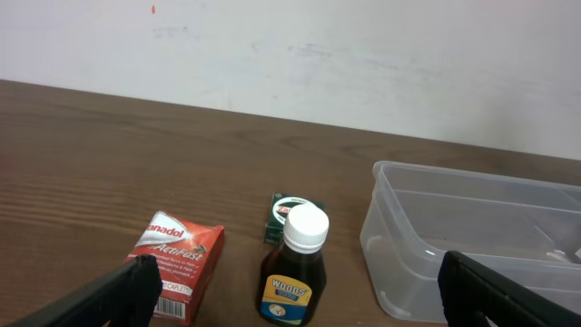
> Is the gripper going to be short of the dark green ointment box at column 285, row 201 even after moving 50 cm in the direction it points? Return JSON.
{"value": false}
